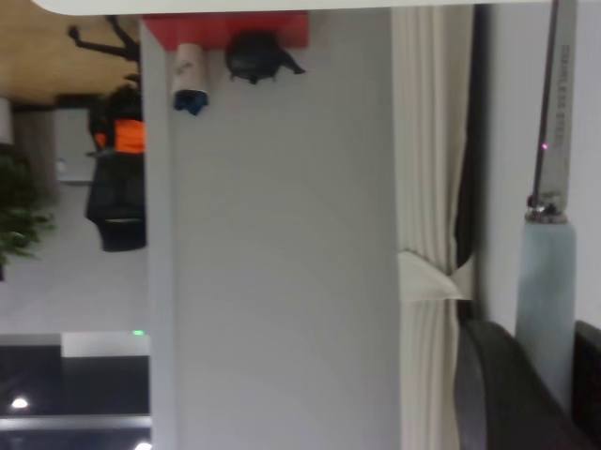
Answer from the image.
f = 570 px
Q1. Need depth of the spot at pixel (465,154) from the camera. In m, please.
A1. Approximately 1.198 m.

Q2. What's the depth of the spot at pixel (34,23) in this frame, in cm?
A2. Approximately 300.5 cm.

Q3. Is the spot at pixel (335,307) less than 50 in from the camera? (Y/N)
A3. N.

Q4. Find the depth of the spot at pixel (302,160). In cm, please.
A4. Approximately 149.8 cm.

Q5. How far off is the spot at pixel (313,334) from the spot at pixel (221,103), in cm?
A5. Approximately 65.9 cm.

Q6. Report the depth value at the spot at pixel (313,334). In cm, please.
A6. Approximately 153.2 cm.

